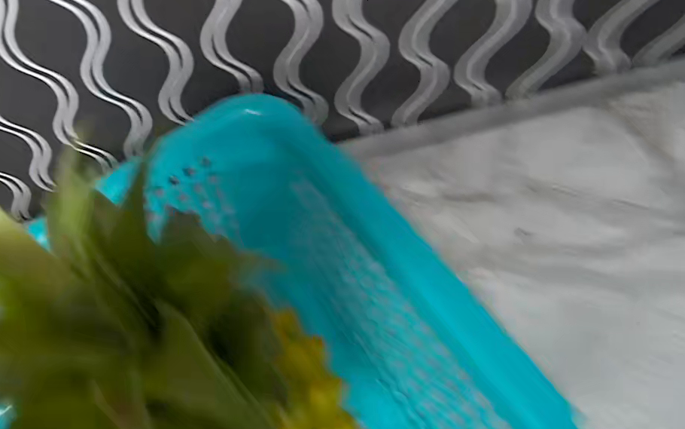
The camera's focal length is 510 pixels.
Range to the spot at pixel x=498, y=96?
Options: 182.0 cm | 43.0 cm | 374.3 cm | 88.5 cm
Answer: 43.0 cm
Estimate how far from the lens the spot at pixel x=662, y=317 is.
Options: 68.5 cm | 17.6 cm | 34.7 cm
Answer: 34.7 cm
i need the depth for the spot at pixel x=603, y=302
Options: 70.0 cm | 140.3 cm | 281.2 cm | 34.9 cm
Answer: 34.9 cm
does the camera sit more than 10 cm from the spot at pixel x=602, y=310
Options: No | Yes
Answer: Yes
